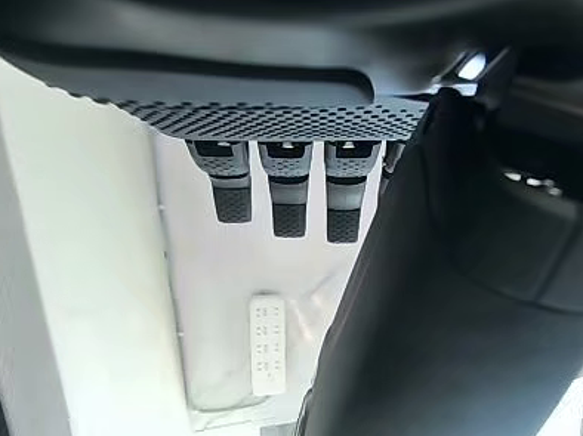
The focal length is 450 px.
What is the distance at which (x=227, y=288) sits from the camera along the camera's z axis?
796 mm

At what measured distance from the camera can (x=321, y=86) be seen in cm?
6.4

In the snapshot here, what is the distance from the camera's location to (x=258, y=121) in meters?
0.096

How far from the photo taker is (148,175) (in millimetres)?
712

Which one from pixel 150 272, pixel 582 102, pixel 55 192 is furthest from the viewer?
pixel 150 272

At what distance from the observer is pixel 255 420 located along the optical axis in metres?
0.877

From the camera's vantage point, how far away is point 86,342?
347mm

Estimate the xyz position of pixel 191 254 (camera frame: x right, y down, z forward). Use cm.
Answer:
(-16.5, 6.4, 77.0)

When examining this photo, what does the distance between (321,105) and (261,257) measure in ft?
2.380

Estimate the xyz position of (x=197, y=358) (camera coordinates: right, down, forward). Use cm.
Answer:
(-16.6, 25.4, 81.9)

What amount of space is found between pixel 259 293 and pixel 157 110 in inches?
28.73

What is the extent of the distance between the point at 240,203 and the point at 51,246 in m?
0.174

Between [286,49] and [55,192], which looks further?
[55,192]

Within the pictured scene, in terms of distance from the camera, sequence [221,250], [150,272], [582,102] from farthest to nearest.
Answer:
[221,250] → [150,272] → [582,102]

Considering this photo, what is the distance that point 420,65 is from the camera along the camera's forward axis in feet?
0.184

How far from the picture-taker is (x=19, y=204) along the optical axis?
0.259 metres

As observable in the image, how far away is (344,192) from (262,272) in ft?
2.088

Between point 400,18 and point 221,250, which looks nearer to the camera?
point 400,18

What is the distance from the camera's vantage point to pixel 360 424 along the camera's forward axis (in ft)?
0.214

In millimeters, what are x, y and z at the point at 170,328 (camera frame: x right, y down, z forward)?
(-195, 183, 749)

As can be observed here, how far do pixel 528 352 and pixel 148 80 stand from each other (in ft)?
0.205

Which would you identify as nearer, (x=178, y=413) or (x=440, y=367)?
(x=440, y=367)

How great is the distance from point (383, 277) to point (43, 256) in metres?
0.279
